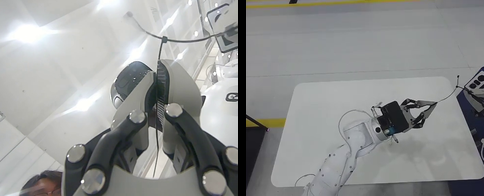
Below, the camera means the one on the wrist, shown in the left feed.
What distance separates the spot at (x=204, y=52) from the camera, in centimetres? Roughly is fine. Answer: I'd say 581 centimetres.
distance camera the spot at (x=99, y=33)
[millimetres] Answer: It's 3977 millimetres away.
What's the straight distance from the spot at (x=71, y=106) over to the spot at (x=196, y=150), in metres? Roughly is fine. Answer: Straight line: 4.31 metres.
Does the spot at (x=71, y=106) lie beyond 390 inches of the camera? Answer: nope
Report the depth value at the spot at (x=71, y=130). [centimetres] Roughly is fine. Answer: Estimated at 437 centimetres.
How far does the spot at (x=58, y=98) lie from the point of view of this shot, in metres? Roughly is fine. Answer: Looks like 4.09 metres.
